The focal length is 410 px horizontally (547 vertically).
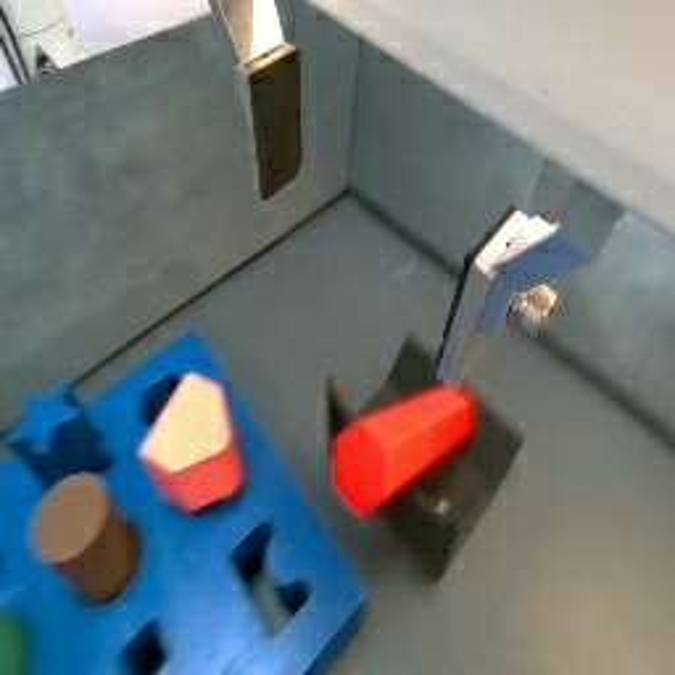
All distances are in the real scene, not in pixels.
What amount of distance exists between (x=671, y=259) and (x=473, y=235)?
0.582ft

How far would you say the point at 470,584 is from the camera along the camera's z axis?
11.99 inches

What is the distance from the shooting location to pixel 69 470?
0.28 metres

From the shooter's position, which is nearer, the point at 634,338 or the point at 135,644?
the point at 135,644

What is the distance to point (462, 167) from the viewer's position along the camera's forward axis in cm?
47.7

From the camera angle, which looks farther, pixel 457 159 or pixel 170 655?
pixel 457 159

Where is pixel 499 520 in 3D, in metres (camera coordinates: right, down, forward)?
(0.136, 0.109, 0.329)

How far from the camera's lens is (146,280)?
432 millimetres

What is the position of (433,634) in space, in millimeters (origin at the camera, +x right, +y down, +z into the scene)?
(73, 155, 288)

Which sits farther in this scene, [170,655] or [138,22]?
[138,22]

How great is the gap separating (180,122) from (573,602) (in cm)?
49.4

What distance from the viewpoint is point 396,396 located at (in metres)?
0.39

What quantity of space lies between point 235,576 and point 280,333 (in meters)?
0.21

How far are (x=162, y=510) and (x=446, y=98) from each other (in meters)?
0.45

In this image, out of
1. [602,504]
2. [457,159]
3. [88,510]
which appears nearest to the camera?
[88,510]

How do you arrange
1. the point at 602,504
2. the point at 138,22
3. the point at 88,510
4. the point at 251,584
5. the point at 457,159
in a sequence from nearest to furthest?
the point at 88,510, the point at 251,584, the point at 602,504, the point at 457,159, the point at 138,22

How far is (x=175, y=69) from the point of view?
1.469 feet

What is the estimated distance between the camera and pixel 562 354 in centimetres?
41.4

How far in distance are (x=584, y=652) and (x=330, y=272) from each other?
346mm

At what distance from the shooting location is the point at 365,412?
1.237 ft

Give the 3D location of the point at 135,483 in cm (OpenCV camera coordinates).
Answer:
(-14.0, 7.8, 29.6)

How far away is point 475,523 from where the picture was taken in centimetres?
32.5

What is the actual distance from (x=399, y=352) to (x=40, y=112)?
38.0 cm
